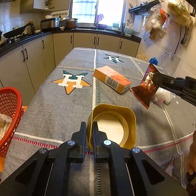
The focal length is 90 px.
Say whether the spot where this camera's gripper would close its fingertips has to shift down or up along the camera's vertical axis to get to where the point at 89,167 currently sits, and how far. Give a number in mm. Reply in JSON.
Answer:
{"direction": "down", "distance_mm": 59}

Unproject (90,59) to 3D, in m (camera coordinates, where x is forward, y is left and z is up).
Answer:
(0.364, 0.031, 0.161)

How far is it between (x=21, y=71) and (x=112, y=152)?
1.032 m

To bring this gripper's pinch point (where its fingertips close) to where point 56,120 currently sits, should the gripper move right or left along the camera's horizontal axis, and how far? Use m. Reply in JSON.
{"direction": "left", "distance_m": 0.059}

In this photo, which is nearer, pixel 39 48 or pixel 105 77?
pixel 105 77

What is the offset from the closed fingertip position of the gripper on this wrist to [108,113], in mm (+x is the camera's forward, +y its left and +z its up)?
(12, -28, 15)

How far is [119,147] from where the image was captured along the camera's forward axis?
0.071 metres

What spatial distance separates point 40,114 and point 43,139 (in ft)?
0.163

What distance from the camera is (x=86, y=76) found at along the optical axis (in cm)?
26.3

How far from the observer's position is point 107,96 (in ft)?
0.709

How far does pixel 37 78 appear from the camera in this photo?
1.035 meters

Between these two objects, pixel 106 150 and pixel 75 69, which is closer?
pixel 106 150

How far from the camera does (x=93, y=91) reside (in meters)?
0.219

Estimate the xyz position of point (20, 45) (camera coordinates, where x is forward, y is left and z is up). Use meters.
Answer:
(0.531, 0.719, 0.514)

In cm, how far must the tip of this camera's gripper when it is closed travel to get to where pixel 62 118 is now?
5.4

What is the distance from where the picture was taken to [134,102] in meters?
0.217

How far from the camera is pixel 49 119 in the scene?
0.472ft

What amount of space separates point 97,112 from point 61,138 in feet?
0.228

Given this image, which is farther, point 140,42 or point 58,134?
point 140,42

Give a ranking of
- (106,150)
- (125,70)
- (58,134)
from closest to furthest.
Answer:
(106,150), (58,134), (125,70)

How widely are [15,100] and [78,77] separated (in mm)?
194

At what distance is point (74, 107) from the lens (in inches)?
6.90

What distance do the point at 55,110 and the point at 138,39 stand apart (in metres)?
1.646

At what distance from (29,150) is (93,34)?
1514mm

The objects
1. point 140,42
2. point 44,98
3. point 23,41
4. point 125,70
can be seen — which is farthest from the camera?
point 140,42

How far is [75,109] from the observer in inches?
6.80

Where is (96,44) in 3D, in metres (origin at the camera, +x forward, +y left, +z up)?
(1.288, 0.008, 0.848)
